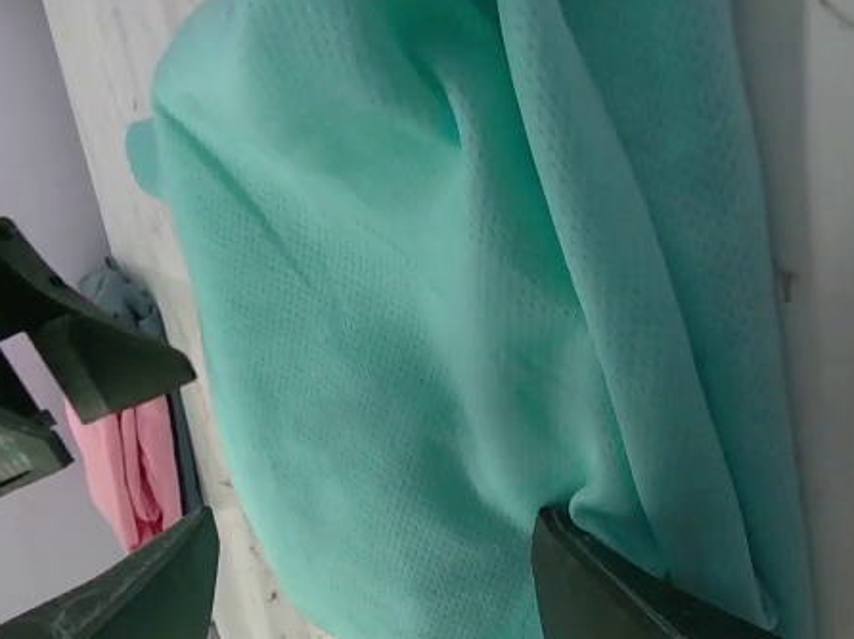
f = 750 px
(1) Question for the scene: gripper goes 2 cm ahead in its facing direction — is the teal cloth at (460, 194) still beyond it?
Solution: yep
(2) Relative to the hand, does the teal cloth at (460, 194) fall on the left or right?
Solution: right
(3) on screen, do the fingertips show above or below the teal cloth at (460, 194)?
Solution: below
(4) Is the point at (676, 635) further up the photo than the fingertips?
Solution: nope
